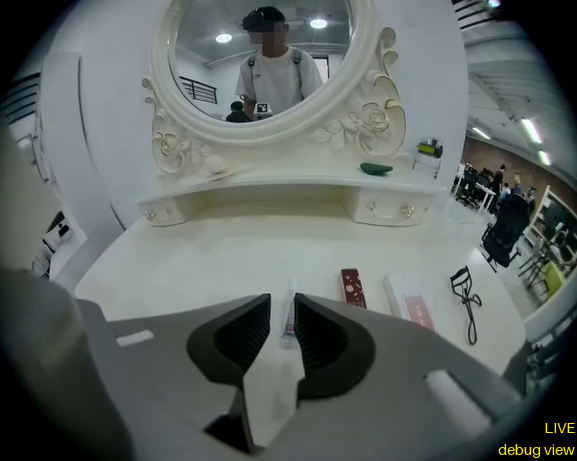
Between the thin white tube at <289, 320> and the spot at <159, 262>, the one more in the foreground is the thin white tube at <289, 320>.
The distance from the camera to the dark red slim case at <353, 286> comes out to 125 mm.
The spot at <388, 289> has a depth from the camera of 126 mm.
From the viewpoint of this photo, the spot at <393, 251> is 175 mm away.
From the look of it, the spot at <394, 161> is 245 mm from the camera.
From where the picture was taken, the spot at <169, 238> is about 248 mm away.
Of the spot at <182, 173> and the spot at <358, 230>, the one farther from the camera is the spot at <182, 173>.
